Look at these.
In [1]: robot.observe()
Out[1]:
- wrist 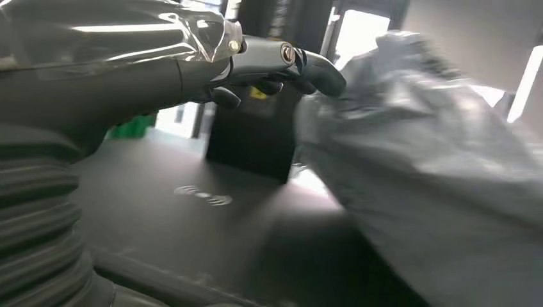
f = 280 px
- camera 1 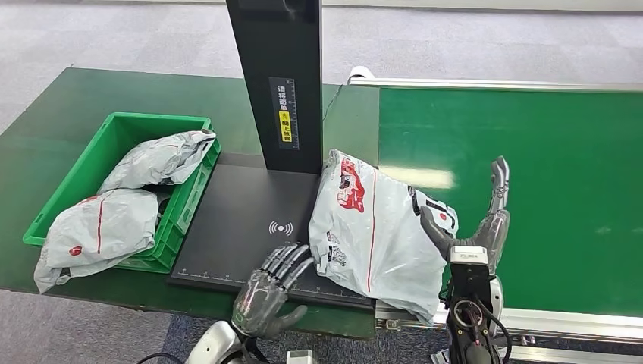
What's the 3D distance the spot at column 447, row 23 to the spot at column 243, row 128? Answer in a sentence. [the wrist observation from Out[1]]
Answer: The real-world distance between the spot at column 447, row 23 and the spot at column 243, row 128 is approximately 323.5 centimeters.
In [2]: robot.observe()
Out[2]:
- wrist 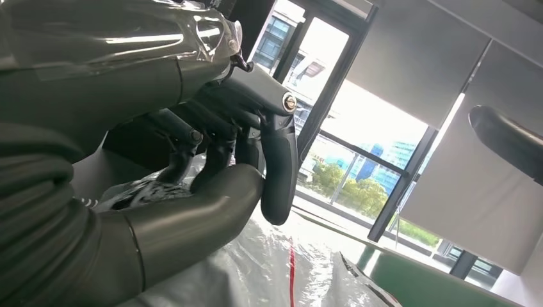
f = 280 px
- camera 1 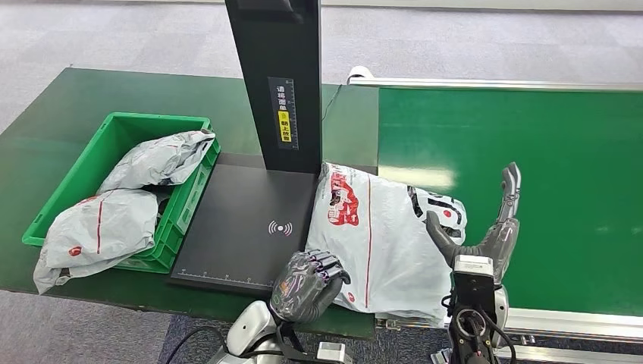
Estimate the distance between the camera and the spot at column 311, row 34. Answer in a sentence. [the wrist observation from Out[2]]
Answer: The spot at column 311, row 34 lies at roughly 326.3 centimeters from the camera.
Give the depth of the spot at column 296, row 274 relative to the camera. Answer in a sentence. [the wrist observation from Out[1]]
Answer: The spot at column 296, row 274 appears at a camera distance of 18.7 centimeters.
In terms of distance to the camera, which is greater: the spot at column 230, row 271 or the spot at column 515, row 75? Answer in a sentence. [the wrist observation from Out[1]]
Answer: Of the spot at column 230, row 271 and the spot at column 515, row 75, the one with the larger depth is the spot at column 515, row 75.
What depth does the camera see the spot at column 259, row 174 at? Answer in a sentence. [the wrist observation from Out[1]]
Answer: By my estimate, the spot at column 259, row 174 is 44.9 centimeters from the camera.
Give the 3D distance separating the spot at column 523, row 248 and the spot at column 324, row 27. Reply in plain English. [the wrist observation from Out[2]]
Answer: Straight-line distance, the spot at column 523, row 248 to the spot at column 324, row 27: 336.0 centimeters.
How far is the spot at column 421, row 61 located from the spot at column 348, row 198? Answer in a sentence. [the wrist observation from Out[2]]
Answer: The 3D distance between the spot at column 421, row 61 and the spot at column 348, row 198 comes to 180.2 centimeters.
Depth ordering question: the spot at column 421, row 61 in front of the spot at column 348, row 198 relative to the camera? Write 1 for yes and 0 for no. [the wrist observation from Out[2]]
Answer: 1
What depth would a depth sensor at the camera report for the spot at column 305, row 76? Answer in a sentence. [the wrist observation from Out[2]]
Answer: The depth of the spot at column 305, row 76 is 333.0 centimeters.
